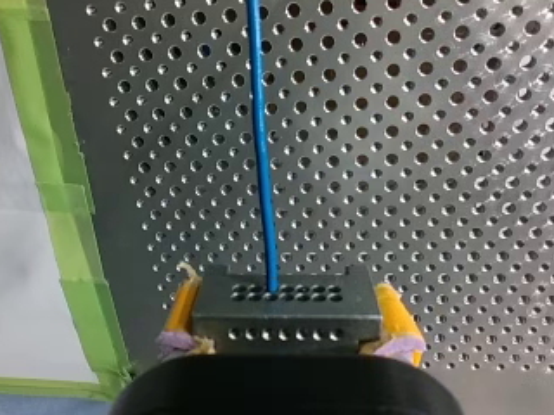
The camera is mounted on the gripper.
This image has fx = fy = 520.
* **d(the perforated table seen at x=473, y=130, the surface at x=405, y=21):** 0.084m
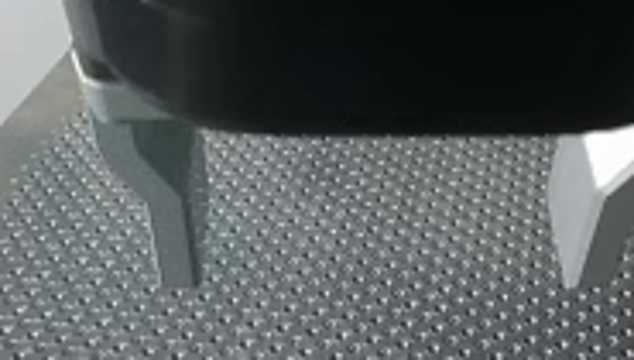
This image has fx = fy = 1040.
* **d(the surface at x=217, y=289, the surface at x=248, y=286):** 0.021m
